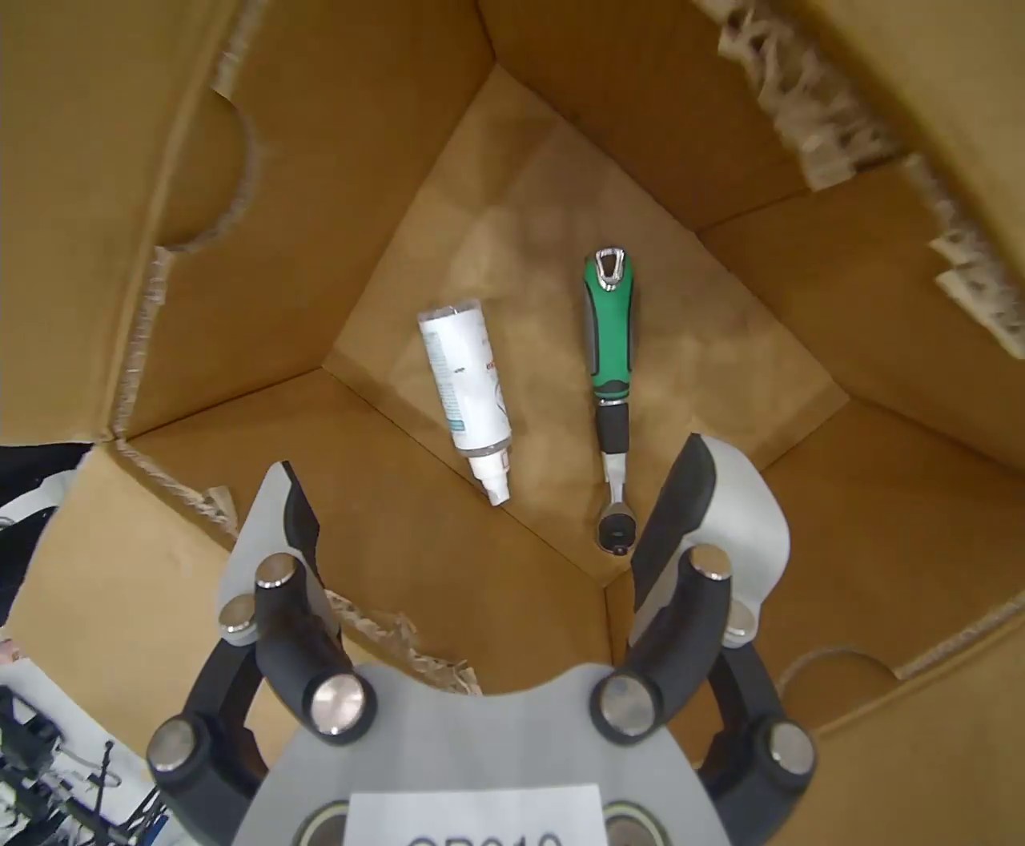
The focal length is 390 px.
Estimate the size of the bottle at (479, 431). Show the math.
Physical span ≈ 13.9 cm
Opposite edges: (448, 306), (497, 504)
Apparent span = √((497 − 448)² + (504 − 306)²) = 204 px
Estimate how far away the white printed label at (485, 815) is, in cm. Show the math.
Physical span ≈ 3.4 cm
Opposite edges: (348, 815), (602, 815)
Apparent span = 602 − 348 = 254 px
Distance = focal length × physical span ÷ apparent span = 390 × 3.4 ÷ 254 = 5.2 cm
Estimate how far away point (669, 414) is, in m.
0.257
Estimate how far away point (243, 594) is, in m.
0.082
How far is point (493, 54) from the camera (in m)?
0.196
